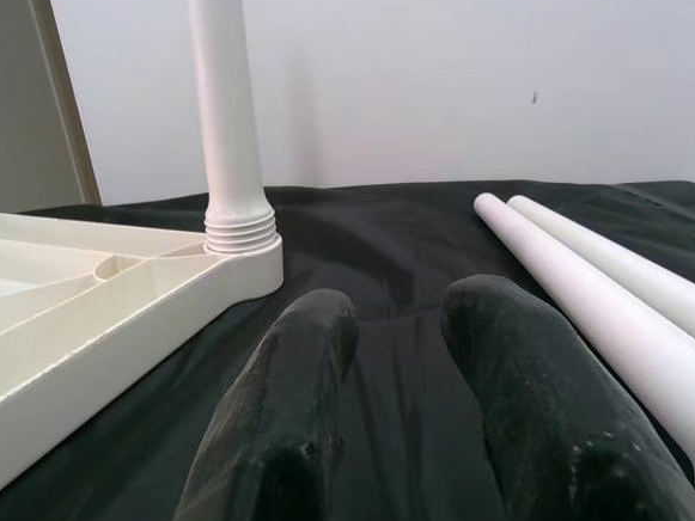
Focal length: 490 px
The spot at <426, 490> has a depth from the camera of 15 cm.
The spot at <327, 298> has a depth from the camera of 9 cm.
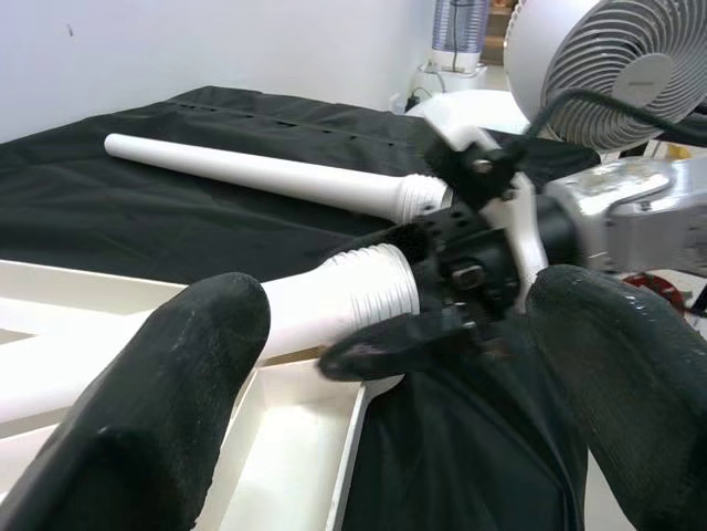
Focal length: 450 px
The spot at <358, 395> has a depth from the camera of 20 cm.
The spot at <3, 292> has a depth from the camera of 27 cm.
